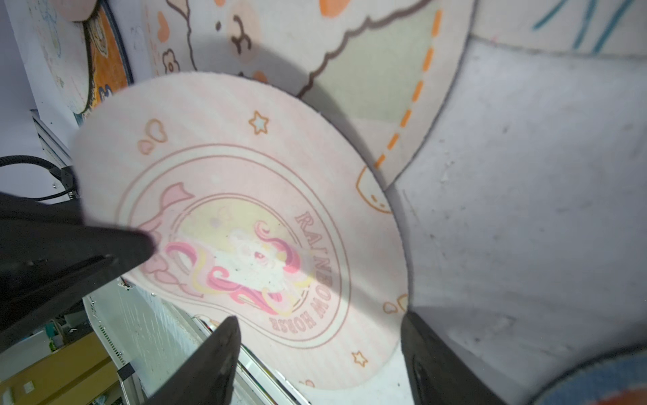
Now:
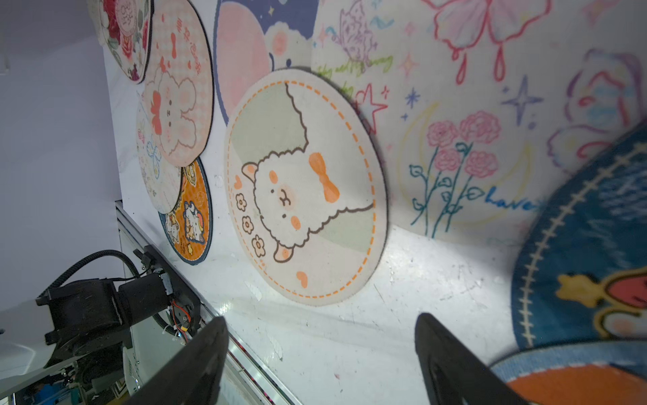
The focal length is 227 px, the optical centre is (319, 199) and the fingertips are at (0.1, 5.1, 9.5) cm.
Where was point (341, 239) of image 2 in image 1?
[347, 102]
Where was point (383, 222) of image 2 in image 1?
[458, 33]
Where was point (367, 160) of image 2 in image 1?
out of view
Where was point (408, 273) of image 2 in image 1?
[489, 162]
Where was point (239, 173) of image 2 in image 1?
[163, 7]
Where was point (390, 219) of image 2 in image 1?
[476, 26]
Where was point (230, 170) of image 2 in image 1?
[150, 6]
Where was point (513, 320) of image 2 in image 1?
out of view
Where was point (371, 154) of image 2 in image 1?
out of view
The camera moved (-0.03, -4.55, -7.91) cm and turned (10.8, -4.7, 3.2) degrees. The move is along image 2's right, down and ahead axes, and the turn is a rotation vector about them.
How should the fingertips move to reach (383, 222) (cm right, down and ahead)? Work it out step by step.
Same point in image 1: (458, 33)
Lens distortion: small
With the camera's turn undone = (458, 33) rotated by (-10.8, 4.7, -3.2) degrees = (459, 78)
Disparity in y = 78 − 222 = -144 px
Pixels from centre = 78 − 199 = -121 px
Depth = (focal length × move down − pixels from centre × move ahead) ÷ disparity = (227 × (-4.55) − (-121) × (-7.91)) ÷ (-144) = (-1032.85 − 957.11) ÷ (-144) = -1989.96 ÷ (-144) = 13.8 cm
Right of the camera = (x − centre x) × depth ÷ focal length = (383 − 319) × 13.8 ÷ 227 = 3.9 cm
Down from the camera = (y − centre y) × depth ÷ focal length = (222 − 199) × 13.8 ÷ 227 = 1.4 cm
From the fingertips = (right, down, depth) − fingertips = (3.9, 1.4, 13.8) − (0.1, 5.1, 9.5) = (3.8, -3.7, 4.3) cm
Is that point where the fingertips would close? no
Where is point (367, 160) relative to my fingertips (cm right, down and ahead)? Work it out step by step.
Same point in image 1: out of view, so can't triangulate
Depth by eye ≈ 14.4 cm
Right of the camera ≈ 3.0 cm
Down from the camera ≈ -2.3 cm
From the fingertips = (right, down, depth) − fingertips = (3.0, -2.3, 14.4) − (0.1, 5.1, 9.5) = (2.9, -7.4, 4.9) cm
Is that point where the fingertips would close? no
